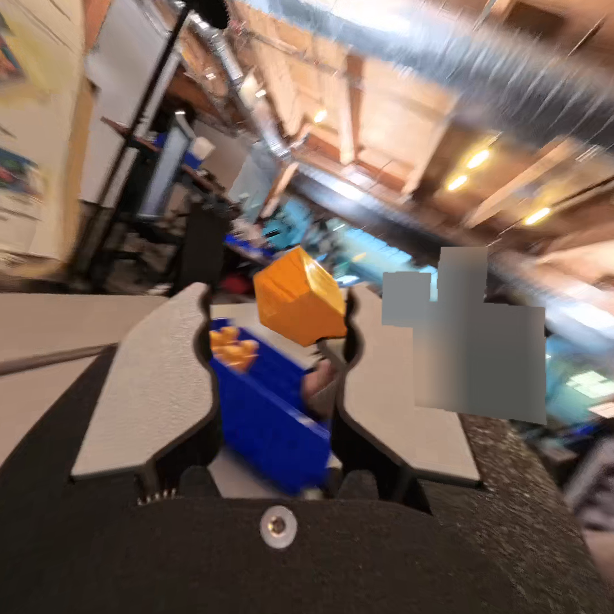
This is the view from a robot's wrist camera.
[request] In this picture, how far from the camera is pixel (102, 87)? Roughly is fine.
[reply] 4.2 metres
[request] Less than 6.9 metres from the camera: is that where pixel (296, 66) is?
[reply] yes
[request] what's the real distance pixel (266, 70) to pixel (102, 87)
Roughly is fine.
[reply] 2.3 metres
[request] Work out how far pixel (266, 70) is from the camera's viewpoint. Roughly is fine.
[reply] 4.3 metres
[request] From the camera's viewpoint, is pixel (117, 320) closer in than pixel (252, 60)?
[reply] yes
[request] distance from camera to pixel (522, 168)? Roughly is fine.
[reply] 4.0 metres
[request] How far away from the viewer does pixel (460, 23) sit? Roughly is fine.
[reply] 2.0 metres
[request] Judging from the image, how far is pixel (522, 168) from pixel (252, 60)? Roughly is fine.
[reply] 3.9 metres
